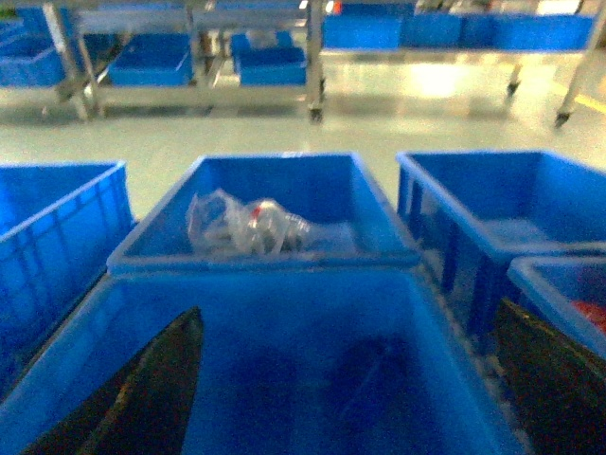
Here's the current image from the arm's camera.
Should a centred tool travel away from or towards the right side of the frame to grab the blue block at x=547, y=303?
A: towards
B: away from
A
In photo terms, if a rope tied to the blue block at x=547, y=303 is pulled rightwards, does the blue block at x=547, y=303 move toward the centre or away from the centre?
A: toward the centre
B: away from the centre
B
